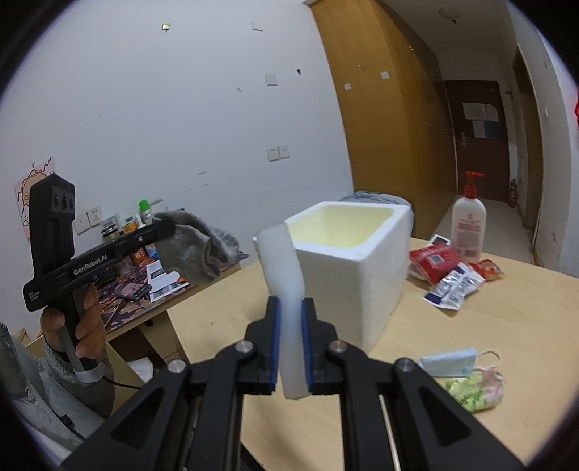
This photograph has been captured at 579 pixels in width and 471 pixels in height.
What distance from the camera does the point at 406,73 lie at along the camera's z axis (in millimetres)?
1221

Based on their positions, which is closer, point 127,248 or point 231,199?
point 127,248

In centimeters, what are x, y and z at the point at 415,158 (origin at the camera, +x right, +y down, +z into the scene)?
(96.7, -68.3, 142.3)

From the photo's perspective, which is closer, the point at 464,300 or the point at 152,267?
the point at 464,300

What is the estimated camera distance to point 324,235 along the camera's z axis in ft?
1.339

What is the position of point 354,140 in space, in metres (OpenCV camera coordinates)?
(0.544, -0.902, 1.674)

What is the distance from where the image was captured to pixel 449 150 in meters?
2.397

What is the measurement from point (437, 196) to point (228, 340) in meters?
2.485

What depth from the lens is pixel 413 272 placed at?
1.264 feet

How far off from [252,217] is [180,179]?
1.620ft

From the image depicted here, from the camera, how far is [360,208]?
0.351 m

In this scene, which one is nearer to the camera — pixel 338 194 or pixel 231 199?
pixel 231 199

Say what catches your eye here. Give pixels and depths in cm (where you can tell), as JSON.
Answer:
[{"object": "bench", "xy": [507, 326]}, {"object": "white foam strip", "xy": [286, 286], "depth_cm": 12.3}]

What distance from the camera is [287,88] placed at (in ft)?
4.136

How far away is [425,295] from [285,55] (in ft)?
5.646

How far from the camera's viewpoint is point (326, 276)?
0.237m

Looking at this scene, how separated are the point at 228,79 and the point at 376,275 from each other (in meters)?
1.359

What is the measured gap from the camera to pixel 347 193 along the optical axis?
186.1 cm
